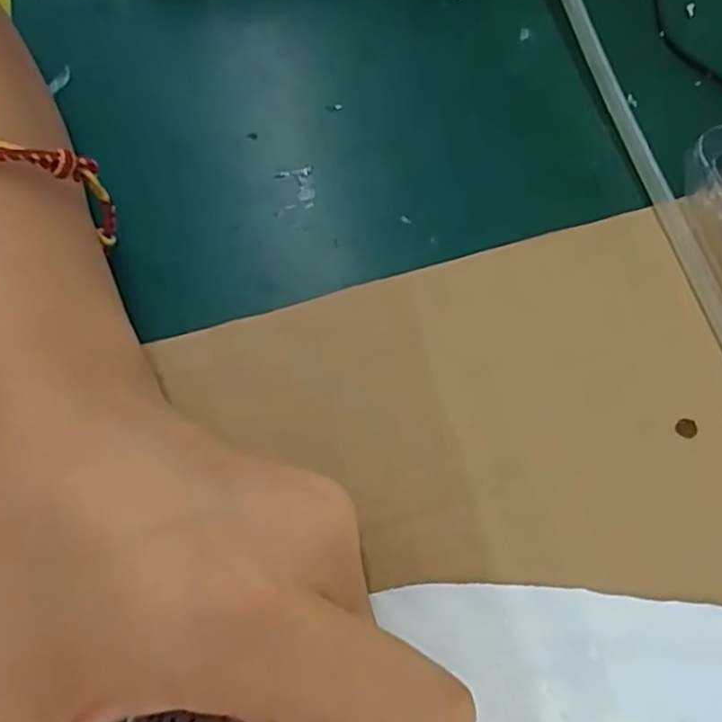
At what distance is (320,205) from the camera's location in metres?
0.22

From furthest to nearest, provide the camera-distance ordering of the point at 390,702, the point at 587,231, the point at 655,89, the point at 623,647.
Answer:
the point at 655,89 → the point at 587,231 → the point at 623,647 → the point at 390,702

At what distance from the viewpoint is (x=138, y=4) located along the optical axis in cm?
26.1

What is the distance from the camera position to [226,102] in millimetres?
245

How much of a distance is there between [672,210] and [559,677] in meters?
0.14

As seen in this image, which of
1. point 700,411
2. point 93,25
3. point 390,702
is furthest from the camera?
point 93,25

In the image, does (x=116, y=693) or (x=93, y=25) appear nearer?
(x=116, y=693)

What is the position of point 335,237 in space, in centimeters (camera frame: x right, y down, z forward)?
(-0.8, -4.0, 21.6)

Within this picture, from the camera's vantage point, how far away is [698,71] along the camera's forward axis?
9.29 inches

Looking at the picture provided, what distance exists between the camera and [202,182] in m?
0.23

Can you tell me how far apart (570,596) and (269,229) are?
0.14 m

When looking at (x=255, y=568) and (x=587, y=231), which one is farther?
(x=587, y=231)

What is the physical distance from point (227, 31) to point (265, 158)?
66 mm

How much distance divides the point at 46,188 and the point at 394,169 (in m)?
0.10

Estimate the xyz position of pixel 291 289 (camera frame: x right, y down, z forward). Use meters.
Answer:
(-0.021, -0.023, 0.210)

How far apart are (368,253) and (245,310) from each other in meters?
0.04

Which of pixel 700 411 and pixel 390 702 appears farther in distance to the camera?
pixel 700 411

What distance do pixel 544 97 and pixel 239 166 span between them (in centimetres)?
11.2

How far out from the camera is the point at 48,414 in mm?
149

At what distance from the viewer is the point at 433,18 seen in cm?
25.3

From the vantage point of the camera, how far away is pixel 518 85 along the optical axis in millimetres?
239

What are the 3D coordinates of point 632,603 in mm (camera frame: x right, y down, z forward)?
(68, 61, 167)

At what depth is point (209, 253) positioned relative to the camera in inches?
8.46
